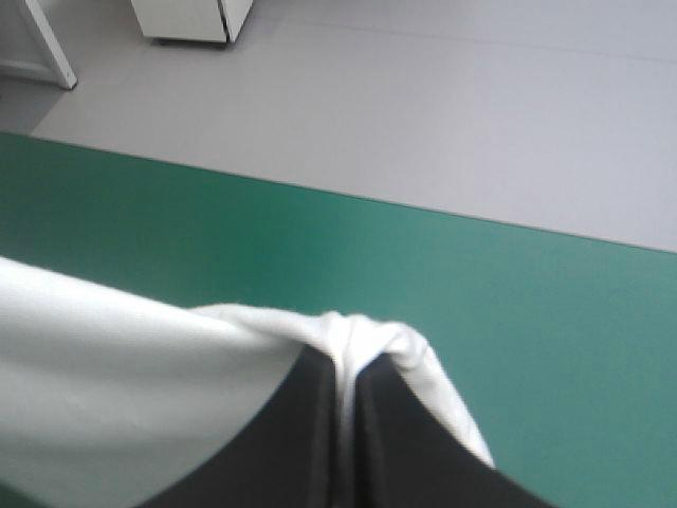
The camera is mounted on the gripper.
The spot at <235, 486> — depth?
0.06 metres
What's the range from the camera to the spot at <549, 278>?
0.61 metres
I'd like the distance from the camera to the spot at <389, 44>.
2.19 metres
What depth would a depth sensor at the camera report for the spot at <460, 107>?
1.94 metres
I need to know if the spot at <523, 49> is closer than 1.2 metres to the camera.
No
What's the distance to the spot at <117, 134> from the camera position?
1.94 metres
Depth to the spot at <507, 48>, please.
2.14 metres
